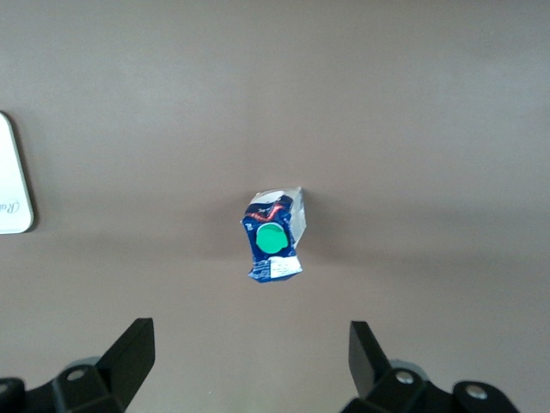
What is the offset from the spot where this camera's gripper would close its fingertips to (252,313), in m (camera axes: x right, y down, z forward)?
(-0.035, 0.134, 0.445)

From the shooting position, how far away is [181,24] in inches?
20.10

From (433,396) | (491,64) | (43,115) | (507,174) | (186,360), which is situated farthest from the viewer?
(186,360)

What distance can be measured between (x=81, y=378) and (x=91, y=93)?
0.560 m

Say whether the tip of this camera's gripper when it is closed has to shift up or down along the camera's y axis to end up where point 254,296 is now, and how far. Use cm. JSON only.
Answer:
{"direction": "down", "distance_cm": 10.0}

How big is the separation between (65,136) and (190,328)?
0.409 m

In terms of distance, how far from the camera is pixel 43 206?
1.976 ft

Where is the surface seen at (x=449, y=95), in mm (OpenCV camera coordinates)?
(260, -168, 496)

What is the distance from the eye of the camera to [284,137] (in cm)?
53.4

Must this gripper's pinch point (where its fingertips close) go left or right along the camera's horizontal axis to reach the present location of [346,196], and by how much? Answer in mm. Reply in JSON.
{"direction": "right", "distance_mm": 125}

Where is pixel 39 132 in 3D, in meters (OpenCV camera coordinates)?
(-0.414, -0.130, 0.572)

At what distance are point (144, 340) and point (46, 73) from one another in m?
0.593

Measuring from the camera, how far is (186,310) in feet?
2.036

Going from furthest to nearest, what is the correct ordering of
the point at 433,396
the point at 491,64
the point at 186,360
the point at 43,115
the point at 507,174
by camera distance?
the point at 186,360
the point at 43,115
the point at 507,174
the point at 491,64
the point at 433,396

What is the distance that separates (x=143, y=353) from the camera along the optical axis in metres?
0.140

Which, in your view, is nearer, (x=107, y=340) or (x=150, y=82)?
(x=150, y=82)

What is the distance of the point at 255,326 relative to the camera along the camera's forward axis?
614mm

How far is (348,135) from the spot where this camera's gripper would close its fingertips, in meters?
0.418

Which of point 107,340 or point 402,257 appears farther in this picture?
point 107,340

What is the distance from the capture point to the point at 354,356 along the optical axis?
0.470ft

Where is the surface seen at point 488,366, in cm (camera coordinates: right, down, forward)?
(37.7, 28.2, 58.7)

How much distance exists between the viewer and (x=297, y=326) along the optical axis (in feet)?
1.987

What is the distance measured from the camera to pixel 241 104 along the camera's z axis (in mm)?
529

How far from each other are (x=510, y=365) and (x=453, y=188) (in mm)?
342

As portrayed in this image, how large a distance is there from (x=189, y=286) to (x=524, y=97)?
621 mm

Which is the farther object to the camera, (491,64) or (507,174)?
(507,174)

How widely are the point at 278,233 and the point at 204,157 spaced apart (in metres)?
0.238
